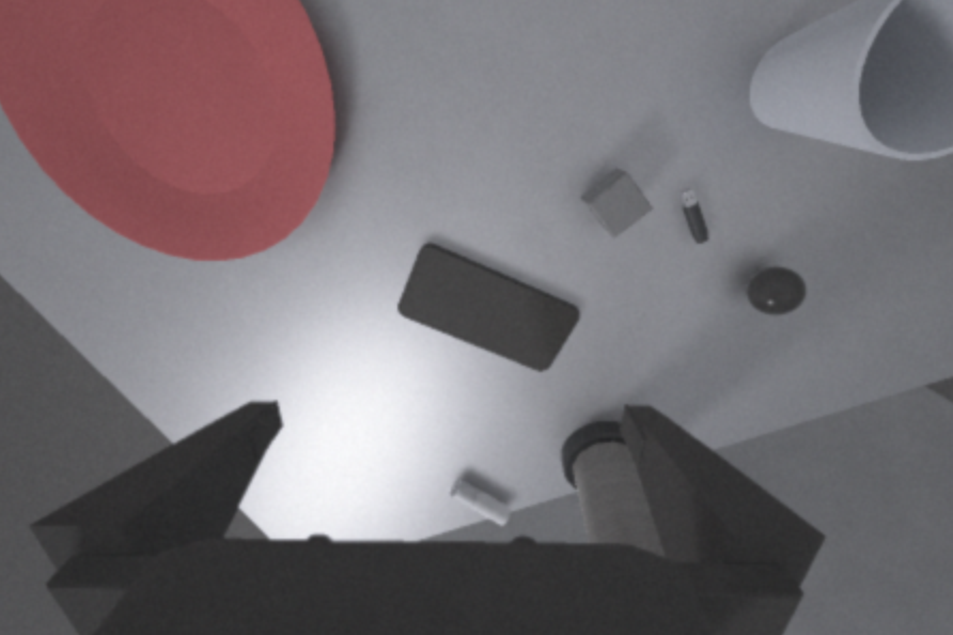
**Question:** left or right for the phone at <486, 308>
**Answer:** right

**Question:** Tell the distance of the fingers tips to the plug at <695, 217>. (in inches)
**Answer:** 10.8 in

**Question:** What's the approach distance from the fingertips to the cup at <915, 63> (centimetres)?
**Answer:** 16.7 cm

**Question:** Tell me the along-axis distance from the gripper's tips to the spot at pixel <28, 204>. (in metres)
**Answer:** 0.236 m

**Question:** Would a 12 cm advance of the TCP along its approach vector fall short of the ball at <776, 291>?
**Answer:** yep

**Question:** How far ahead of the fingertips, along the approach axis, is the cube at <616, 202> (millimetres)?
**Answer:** 189 mm

